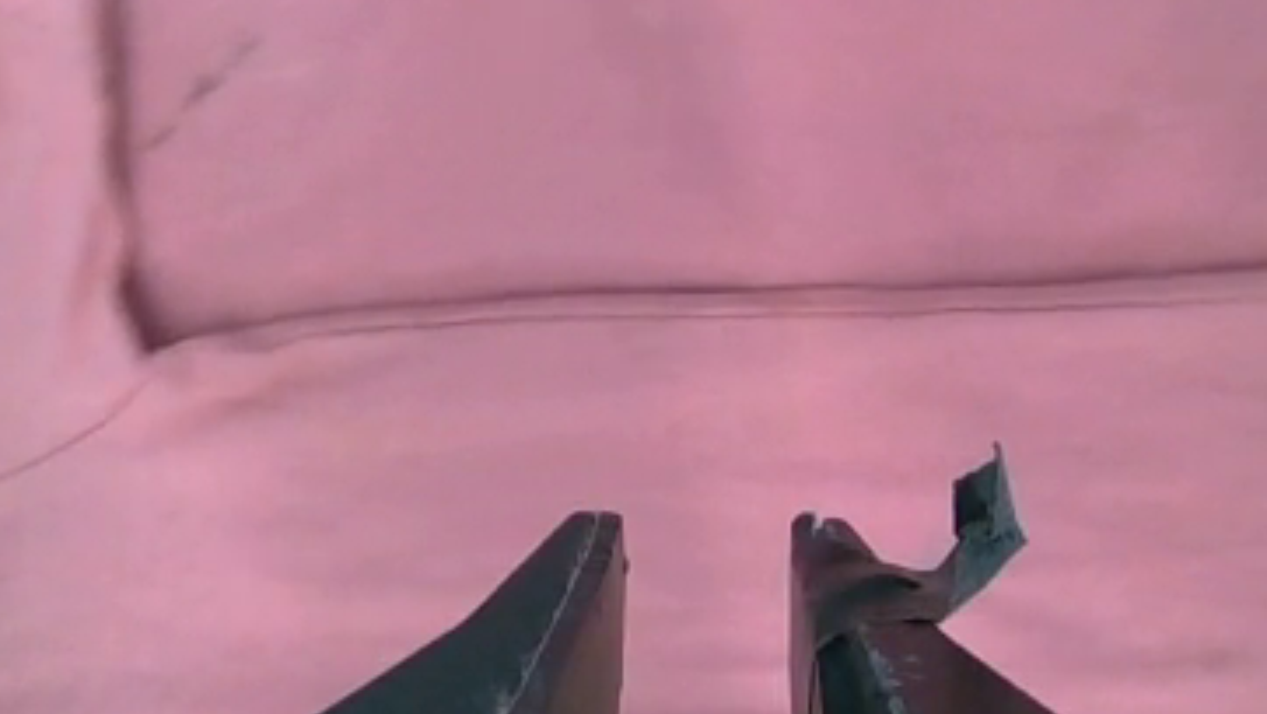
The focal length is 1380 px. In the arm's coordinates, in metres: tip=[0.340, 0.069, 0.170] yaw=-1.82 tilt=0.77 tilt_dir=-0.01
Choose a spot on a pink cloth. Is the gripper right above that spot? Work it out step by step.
Pink cloth: pixel (771, 22)
Where the gripper would land: (868, 369)
Gap right in the picture ≈ -0.022 m
Gap up in the picture ≈ 0.074 m
Picture right, in the arm's axes = (cos(yaw), sin(yaw)) = (cos(-1.82), sin(-1.82)) = (-0.247, -0.969)
Picture up, in the arm's axes = (-sin(yaw), cos(yaw)) = (0.969, -0.247)
Move = gap right × picture right + gap up × picture up = -0.022 × (-0.247, -0.969) + 0.074 × (0.969, -0.247) = (0.077, 0.003) m
Goal = tip + move = (0.340, 0.069) + (0.077, 0.003) = (0.417, 0.072) m
Length of the move = √(0.077² + 0.003²) = 0.077 m
Lined up (within 0.02 m)? 0.077 ≥ 0.02, so no
